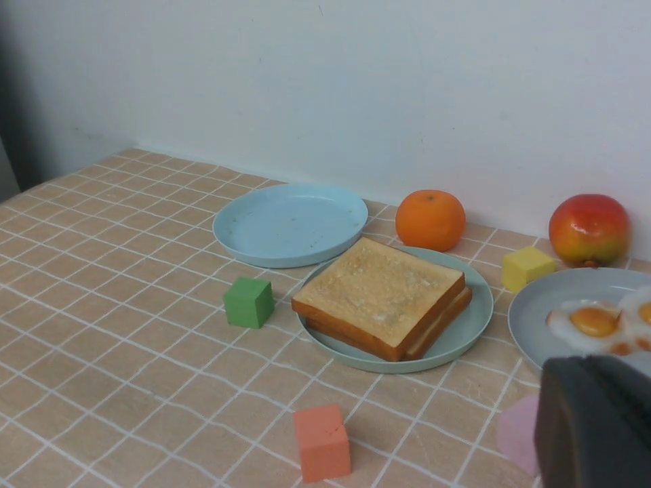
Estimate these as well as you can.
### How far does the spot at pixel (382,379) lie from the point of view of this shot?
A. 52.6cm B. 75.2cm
A.

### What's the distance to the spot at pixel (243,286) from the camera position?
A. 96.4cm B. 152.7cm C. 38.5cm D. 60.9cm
D.

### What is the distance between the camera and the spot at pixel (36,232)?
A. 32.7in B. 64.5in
A.

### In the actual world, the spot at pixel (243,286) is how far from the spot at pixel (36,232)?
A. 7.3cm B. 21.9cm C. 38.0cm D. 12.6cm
C.

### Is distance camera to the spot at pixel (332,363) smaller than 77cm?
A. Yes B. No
A.

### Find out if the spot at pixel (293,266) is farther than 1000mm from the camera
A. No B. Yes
A.

